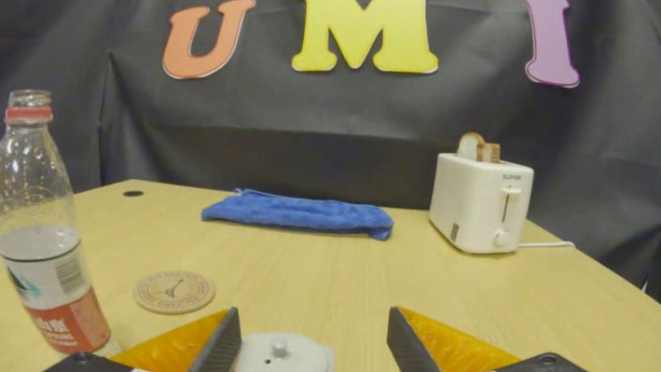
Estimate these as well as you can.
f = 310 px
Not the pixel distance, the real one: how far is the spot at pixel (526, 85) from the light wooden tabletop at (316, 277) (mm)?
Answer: ~637 mm
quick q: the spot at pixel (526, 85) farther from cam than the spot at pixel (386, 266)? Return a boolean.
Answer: True
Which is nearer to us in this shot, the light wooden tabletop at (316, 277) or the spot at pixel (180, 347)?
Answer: The spot at pixel (180, 347), it seems.
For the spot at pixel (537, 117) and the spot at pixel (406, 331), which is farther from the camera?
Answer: The spot at pixel (537, 117), by depth.
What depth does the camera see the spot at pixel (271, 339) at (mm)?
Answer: Around 144 mm.
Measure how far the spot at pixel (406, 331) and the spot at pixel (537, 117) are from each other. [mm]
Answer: That's roughly 676 mm.
